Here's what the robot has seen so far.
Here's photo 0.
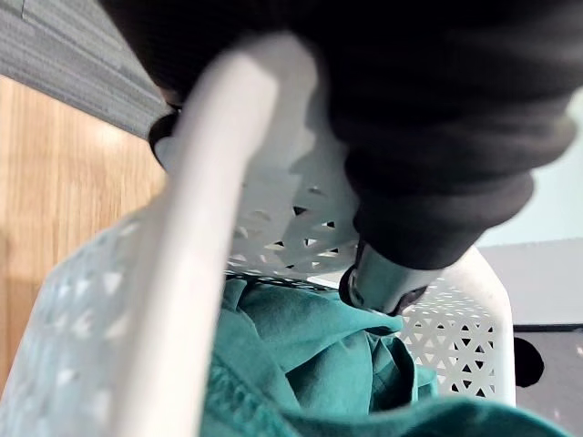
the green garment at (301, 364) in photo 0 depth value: 14.0 cm
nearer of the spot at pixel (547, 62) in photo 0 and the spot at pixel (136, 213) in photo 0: the spot at pixel (547, 62) in photo 0
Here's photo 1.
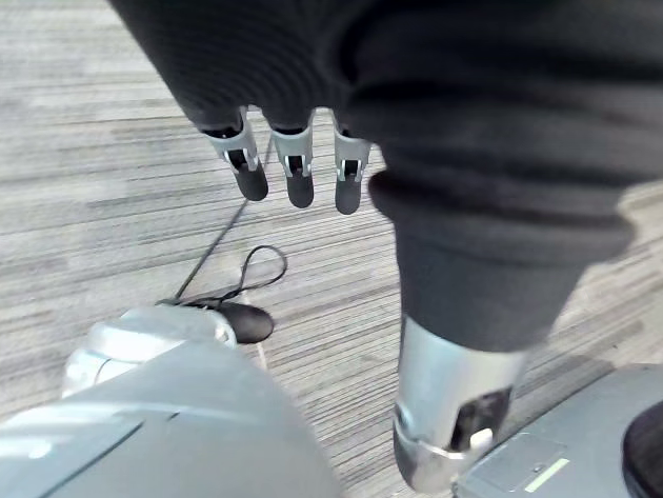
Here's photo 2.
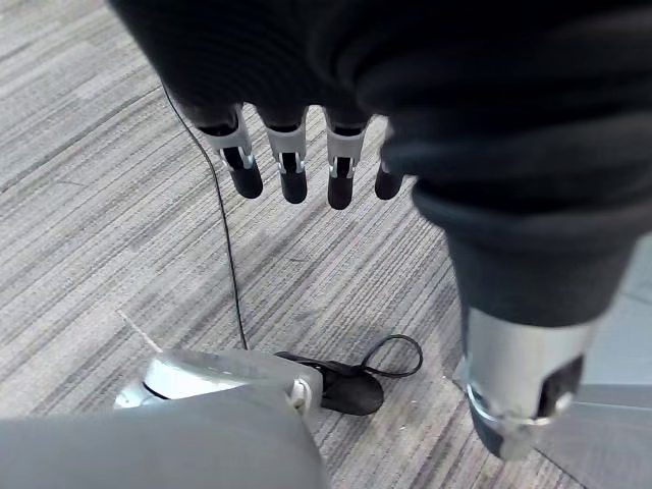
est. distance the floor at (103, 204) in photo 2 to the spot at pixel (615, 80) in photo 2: 69.2 cm
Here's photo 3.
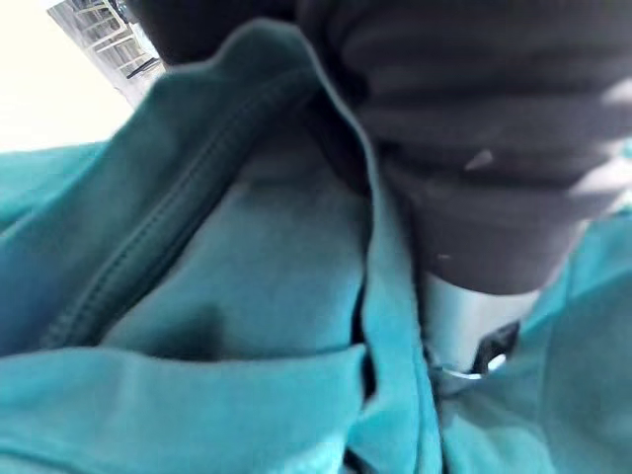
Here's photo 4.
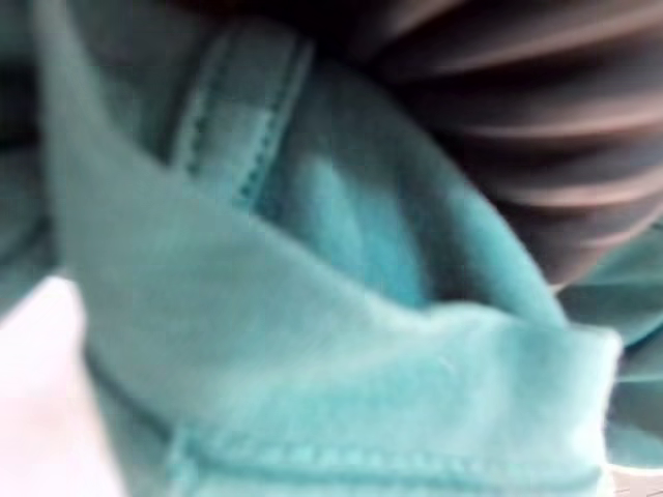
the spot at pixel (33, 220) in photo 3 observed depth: 6.7 cm
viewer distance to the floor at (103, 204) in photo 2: 55.9 cm
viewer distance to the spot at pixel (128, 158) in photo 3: 7.5 cm
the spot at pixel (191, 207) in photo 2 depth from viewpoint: 57.6 cm
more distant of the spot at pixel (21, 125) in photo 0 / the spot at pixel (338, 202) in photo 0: the spot at pixel (21, 125) in photo 0
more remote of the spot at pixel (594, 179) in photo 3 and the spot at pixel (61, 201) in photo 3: the spot at pixel (594, 179) in photo 3
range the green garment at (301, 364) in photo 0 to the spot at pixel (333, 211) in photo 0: 9.7 cm
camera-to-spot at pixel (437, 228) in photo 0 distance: 5.9 cm
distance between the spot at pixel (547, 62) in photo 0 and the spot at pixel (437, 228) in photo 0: 3.2 cm
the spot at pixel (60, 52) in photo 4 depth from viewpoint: 4.6 cm
